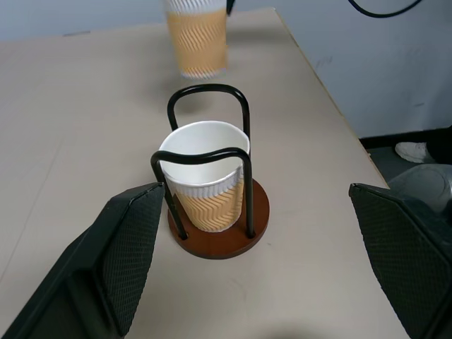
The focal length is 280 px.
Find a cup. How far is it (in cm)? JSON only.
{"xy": [196, 21], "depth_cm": 28.3}
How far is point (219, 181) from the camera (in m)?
0.20
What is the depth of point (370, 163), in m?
0.32
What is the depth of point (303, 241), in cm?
26.7
